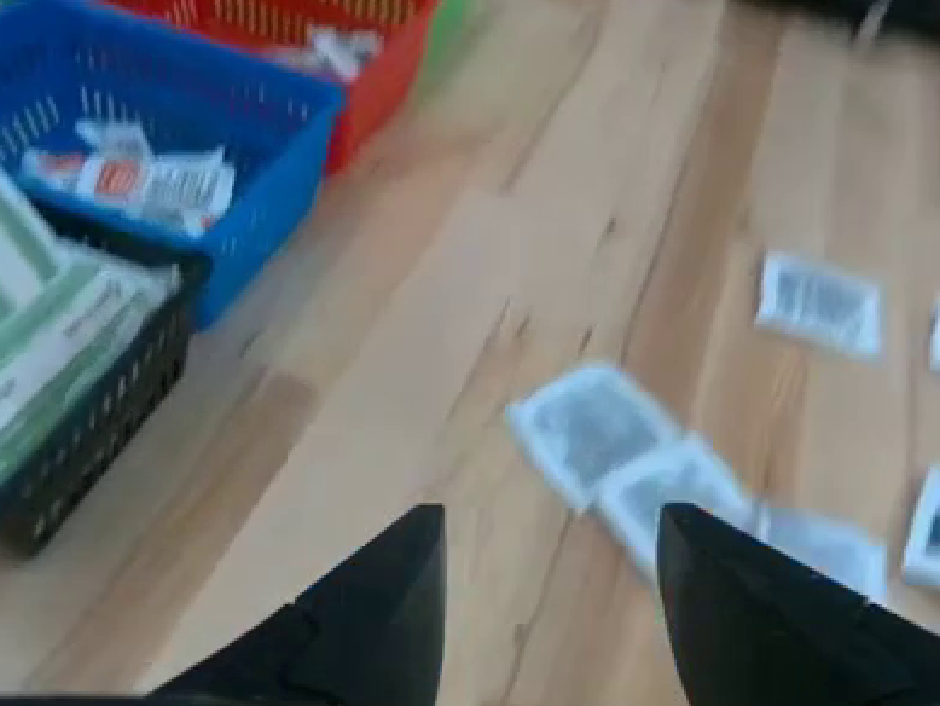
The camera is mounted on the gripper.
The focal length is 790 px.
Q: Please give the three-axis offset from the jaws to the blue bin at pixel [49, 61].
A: left by 20.8 centimetres, up by 8.3 centimetres and forward by 28.5 centimetres
